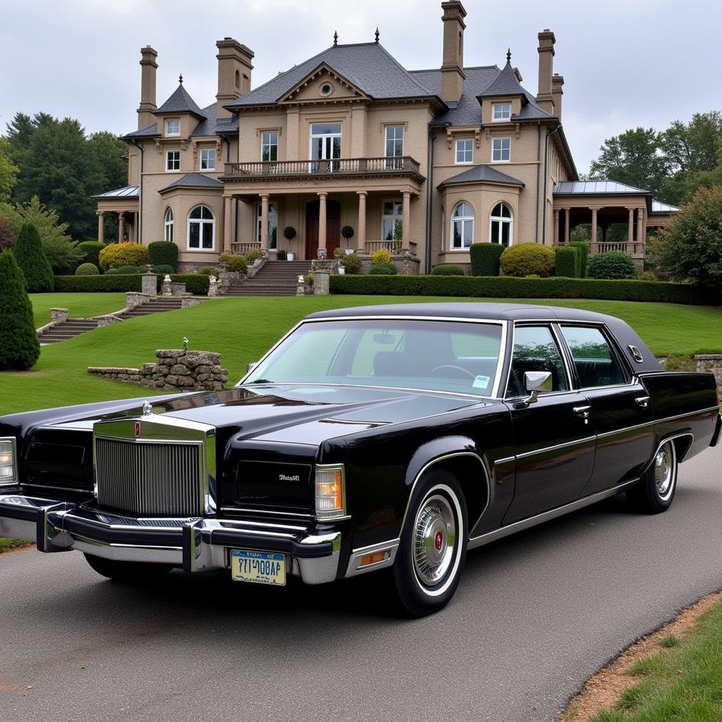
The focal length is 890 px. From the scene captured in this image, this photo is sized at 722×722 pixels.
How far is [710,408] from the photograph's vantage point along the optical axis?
8.86 m

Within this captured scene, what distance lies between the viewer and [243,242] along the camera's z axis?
153ft

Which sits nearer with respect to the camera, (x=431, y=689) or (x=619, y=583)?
(x=431, y=689)

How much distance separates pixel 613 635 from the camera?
186 inches

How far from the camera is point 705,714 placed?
3.50 metres

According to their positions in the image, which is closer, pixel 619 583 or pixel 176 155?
pixel 619 583

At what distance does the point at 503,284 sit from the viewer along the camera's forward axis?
36.2 meters

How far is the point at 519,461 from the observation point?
223 inches

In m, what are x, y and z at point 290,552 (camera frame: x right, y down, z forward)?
(-0.33, 0.90, 4.18)

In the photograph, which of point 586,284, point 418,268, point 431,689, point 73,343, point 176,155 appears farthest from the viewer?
point 176,155

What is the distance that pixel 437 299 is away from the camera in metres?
33.4

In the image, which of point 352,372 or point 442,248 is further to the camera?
point 442,248

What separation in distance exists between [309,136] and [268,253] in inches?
247

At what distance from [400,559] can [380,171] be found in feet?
129

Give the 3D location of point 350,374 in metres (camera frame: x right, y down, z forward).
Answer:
(-0.08, 0.09, 6.25)

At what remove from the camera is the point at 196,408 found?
5.16 meters

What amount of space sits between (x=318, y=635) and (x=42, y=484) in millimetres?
1844

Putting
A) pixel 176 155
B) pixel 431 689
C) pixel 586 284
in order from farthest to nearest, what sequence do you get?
pixel 176 155
pixel 586 284
pixel 431 689

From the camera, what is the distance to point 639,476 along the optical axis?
7691 mm

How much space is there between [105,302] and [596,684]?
113 ft

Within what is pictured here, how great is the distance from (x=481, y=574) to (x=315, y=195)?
4132 cm

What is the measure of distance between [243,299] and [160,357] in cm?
1641

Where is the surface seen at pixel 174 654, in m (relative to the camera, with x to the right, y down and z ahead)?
(-0.92, 1.44, 4.36)
